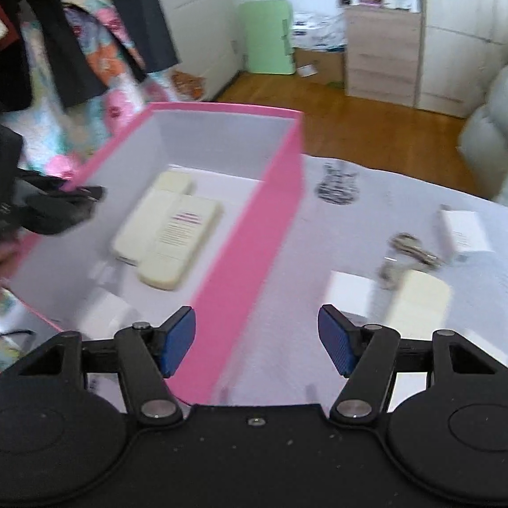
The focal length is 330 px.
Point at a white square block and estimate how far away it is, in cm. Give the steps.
Position in the image: (350, 288)
Endpoints: (326, 291), (371, 303)
Apparent span = sqrt((371 - 326)**2 + (303 - 291)**2) = 47 px
Actual span ~ 4.2 cm
Depth = focal length * actual span / apparent span = 330 * 4.2 / 47 = 29.5 cm
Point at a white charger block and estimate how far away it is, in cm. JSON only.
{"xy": [105, 313], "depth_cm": 29.9}
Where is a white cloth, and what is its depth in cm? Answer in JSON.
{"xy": [305, 242], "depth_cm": 35.2}
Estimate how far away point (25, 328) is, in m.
0.324
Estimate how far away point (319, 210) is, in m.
0.377
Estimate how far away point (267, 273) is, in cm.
33.1
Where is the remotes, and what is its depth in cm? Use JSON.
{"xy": [168, 233], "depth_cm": 36.8}
